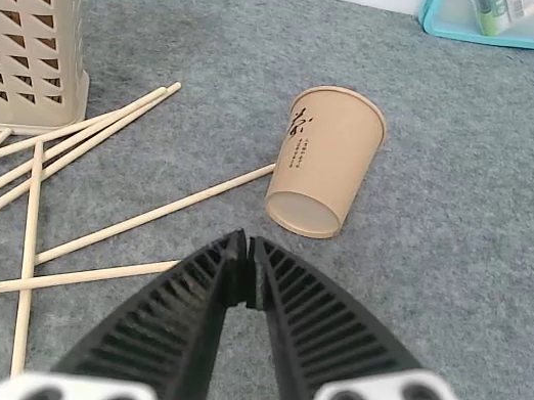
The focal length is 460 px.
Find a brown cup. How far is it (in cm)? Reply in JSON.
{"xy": [336, 133], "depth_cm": 31.3}
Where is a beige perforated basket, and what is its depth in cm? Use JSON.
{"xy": [15, 75], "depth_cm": 27.8}
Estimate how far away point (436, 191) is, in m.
0.392
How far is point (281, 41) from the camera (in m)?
0.463
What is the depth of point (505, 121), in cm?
48.5
